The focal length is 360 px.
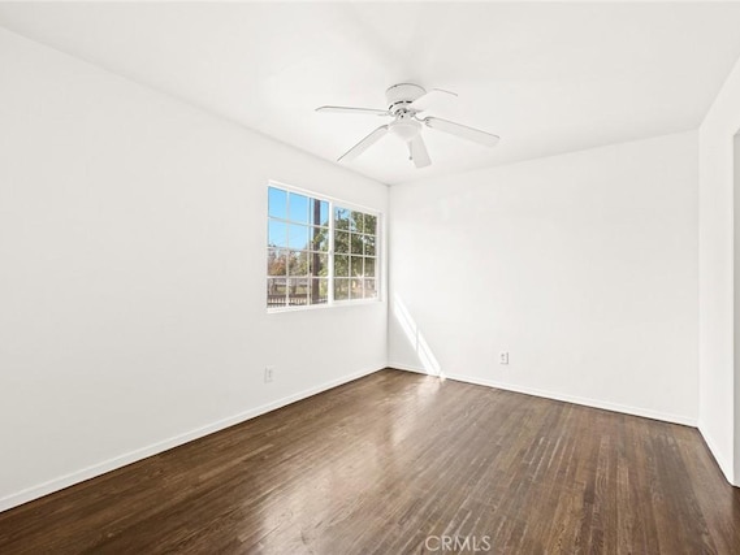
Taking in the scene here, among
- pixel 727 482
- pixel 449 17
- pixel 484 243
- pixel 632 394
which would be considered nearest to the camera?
pixel 449 17

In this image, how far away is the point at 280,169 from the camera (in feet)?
11.3

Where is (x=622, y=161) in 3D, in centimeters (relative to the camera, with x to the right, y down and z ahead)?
(234, -107, 322)

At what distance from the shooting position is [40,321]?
2.09m

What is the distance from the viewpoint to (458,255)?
429cm

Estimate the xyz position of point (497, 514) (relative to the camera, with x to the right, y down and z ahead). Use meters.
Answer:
(0.68, 1.25, 1.87)

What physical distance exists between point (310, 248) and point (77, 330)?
2.10 meters

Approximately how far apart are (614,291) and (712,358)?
0.91 meters

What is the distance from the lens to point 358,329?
440 centimetres

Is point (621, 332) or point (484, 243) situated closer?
point (621, 332)

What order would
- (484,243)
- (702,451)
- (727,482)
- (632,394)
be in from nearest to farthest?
(727,482), (702,451), (632,394), (484,243)

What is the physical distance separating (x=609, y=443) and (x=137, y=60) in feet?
13.4

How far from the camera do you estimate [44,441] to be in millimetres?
2101

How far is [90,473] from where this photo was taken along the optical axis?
2.26 meters

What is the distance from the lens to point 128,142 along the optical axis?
7.95 ft

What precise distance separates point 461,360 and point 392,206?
7.27 feet

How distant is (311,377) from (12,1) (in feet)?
10.7

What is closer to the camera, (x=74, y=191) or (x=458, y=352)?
(x=74, y=191)

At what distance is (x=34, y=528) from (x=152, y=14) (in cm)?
259

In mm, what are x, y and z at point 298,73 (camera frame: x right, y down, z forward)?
(-439, -1270, 2258)

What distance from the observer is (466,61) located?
2069 mm

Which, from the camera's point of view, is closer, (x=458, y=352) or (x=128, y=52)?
(x=128, y=52)

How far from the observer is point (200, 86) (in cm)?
248
